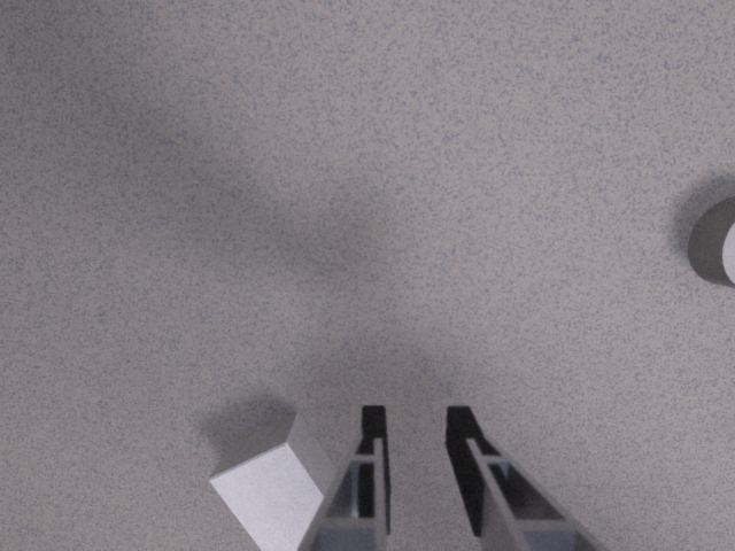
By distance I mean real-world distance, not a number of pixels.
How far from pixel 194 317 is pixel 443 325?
0.153 m

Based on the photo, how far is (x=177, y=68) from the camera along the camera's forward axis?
0.172 metres

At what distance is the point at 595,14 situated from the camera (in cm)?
16.2

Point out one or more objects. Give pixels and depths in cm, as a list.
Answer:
- block (275, 482): 18.8 cm

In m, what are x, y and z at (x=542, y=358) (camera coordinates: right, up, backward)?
(0.108, -0.051, -0.200)

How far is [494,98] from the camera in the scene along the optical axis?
17.1cm

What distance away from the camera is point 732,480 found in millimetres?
215

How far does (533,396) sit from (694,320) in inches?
4.03

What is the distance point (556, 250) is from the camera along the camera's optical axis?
18.7 centimetres

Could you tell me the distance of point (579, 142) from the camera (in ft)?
0.572

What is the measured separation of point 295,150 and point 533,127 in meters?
0.128

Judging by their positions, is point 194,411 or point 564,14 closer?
point 564,14

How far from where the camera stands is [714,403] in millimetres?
204

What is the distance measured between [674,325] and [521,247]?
0.345 ft

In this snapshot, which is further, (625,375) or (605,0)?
(625,375)

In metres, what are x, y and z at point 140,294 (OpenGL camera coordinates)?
(-0.138, -0.012, -0.199)

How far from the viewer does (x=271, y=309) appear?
198 millimetres

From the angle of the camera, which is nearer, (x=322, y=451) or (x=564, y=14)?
(x=564, y=14)
